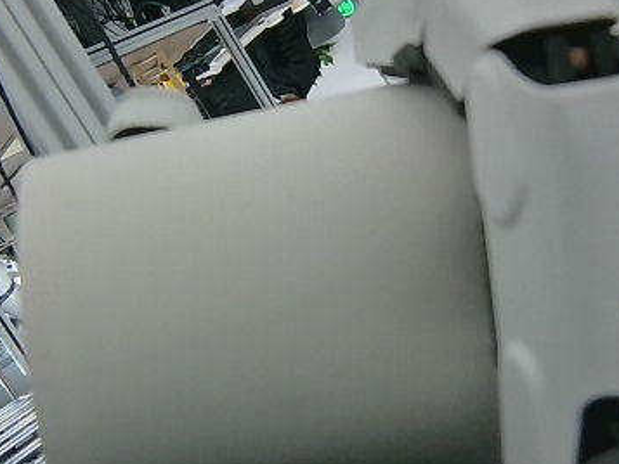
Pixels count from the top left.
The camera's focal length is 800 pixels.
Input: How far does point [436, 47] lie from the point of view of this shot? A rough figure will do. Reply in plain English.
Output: Point [436, 47] has a depth from the camera of 9 centimeters.
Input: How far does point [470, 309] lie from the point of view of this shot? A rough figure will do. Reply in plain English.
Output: Point [470, 309] has a depth from the camera of 10 centimeters.
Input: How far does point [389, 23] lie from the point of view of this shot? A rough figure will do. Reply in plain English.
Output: Point [389, 23] has a depth from the camera of 11 centimeters.
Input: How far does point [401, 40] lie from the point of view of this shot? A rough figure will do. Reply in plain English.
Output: Point [401, 40] has a depth from the camera of 11 centimeters.
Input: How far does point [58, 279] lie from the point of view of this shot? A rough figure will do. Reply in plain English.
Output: Point [58, 279] has a depth from the camera of 10 centimeters.
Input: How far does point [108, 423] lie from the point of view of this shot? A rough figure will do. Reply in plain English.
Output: Point [108, 423] has a depth from the camera of 10 centimeters.
